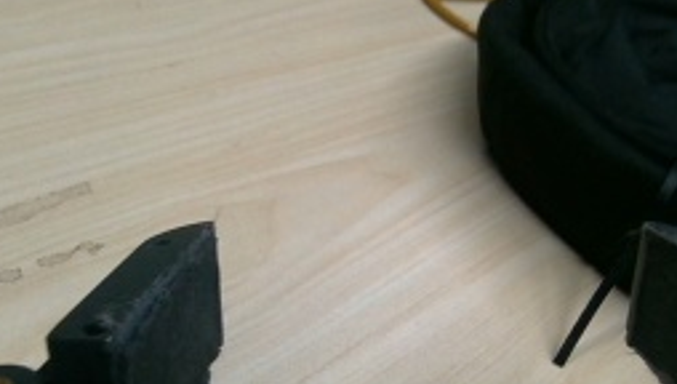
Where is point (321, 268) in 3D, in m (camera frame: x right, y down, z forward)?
(-0.006, 0.026, 0.195)

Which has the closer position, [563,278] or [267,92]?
[563,278]

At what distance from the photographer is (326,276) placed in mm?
193

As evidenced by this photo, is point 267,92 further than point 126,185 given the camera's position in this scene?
Yes

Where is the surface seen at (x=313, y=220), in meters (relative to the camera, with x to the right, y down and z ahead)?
(-0.009, 0.010, 0.210)

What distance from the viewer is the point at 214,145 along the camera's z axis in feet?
0.757

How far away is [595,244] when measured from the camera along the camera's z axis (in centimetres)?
20.6

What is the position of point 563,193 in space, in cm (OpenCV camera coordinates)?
(8.4, 0.1, 21.0)

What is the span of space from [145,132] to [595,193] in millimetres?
170

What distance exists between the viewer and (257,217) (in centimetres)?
20.7

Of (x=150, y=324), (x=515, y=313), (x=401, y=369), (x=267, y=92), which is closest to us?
(x=150, y=324)

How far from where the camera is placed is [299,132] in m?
0.244

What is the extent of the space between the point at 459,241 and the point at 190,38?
0.161 m

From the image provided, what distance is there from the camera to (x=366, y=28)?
0.313m

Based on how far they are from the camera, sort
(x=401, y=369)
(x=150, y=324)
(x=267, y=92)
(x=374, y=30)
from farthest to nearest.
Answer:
(x=374, y=30)
(x=267, y=92)
(x=401, y=369)
(x=150, y=324)

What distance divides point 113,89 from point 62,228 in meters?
0.076

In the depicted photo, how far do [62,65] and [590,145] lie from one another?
8.38 inches

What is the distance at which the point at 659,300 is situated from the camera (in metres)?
0.088

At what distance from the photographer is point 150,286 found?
0.249 feet

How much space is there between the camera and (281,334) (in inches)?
6.87

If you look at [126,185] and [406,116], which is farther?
[406,116]

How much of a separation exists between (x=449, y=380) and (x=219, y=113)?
0.142 meters

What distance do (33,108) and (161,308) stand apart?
0.617 ft
